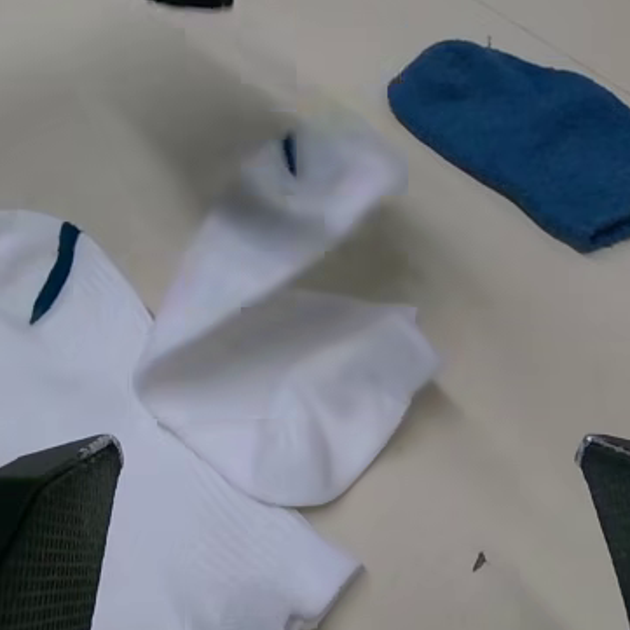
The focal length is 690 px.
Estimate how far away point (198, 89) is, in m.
0.355
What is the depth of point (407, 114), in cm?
32.7
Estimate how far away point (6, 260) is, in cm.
29.3
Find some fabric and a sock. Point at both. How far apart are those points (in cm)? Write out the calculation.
Fabric: pixel (597, 173), depth ≈ 29.7 cm
Sock: pixel (287, 386), depth ≈ 25.1 cm
Difference in the image plane ≈ 16.4 cm
Depth difference = 29.7 − 25.1 = 4.6 cm
Straight-line distance = √(difference in the image plane² + depth difference²) = √(16.4² + 4.6²) = 17.0 cm
